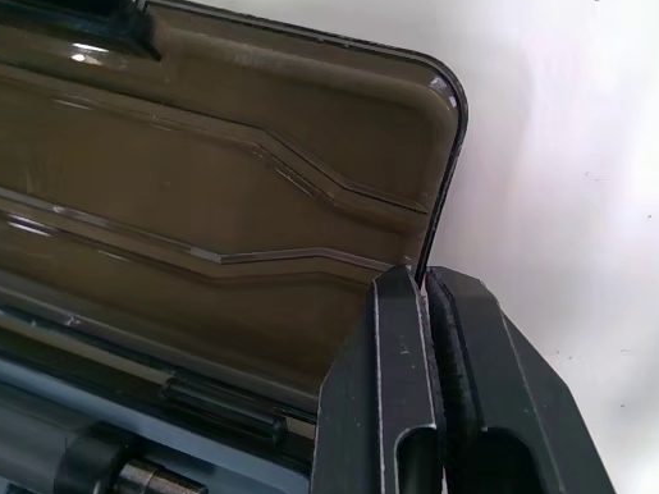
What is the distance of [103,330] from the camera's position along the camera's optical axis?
4.94 inches

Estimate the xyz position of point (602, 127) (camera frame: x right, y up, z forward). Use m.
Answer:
(0.059, 0.026, 0.107)

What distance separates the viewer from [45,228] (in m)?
0.137

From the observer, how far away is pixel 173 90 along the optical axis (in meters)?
0.126

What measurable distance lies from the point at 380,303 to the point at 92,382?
8.2 centimetres

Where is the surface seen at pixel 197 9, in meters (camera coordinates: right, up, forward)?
(-0.029, 0.053, 0.115)

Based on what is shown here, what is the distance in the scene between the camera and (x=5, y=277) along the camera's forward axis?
13.6 centimetres

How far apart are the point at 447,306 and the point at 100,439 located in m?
0.090

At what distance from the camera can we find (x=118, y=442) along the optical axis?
0.389ft

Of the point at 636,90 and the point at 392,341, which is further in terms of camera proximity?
the point at 636,90

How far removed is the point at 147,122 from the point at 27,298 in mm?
55

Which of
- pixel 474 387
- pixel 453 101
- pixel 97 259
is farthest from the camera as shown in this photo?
pixel 97 259

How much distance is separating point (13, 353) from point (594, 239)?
13.8 centimetres

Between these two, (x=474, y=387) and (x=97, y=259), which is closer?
(x=474, y=387)

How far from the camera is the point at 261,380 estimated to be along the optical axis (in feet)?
0.383

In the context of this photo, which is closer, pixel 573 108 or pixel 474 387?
pixel 474 387

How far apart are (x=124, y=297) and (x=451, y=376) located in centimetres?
9.4

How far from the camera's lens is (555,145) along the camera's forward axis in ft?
0.355

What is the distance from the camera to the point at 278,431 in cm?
11.5

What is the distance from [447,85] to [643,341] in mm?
69

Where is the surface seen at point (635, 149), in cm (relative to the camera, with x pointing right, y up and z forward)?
(6.6, 2.1, 10.6)

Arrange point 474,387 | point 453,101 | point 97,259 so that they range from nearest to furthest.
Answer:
point 474,387, point 453,101, point 97,259

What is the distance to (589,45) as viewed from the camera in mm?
108
